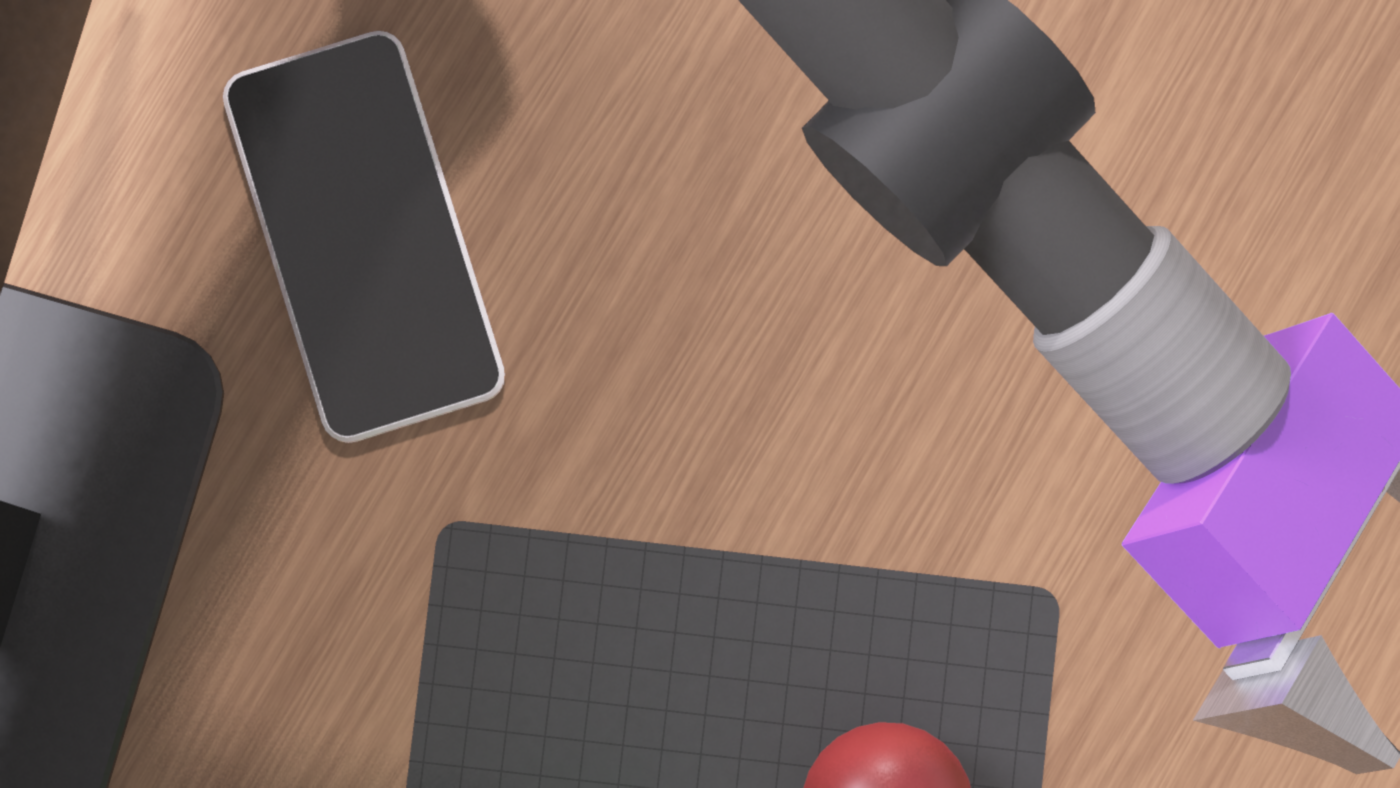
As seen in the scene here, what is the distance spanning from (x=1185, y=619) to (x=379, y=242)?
0.35m

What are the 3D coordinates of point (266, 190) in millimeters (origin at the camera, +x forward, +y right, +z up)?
(1274, -170, 80)

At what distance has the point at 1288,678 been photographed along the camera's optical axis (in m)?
1.00

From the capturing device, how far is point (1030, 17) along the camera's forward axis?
1294 millimetres

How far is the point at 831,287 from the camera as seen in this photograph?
4.208 ft

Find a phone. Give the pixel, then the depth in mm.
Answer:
(363, 236), 1273 mm

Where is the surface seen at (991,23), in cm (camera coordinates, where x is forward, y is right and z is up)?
(96.8, 8.7, 11.0)

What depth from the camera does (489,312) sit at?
4.197ft

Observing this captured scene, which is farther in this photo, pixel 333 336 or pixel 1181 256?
pixel 333 336

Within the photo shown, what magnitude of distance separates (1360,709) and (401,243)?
44.2cm

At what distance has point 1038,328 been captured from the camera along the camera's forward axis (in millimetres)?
1008

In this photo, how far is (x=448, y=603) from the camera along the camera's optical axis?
1267 millimetres

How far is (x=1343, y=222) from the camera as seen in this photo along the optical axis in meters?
1.29

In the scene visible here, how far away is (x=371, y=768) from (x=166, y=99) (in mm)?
276

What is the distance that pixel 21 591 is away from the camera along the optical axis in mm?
1256

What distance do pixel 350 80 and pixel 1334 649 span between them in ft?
1.46

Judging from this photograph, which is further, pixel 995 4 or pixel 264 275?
pixel 264 275
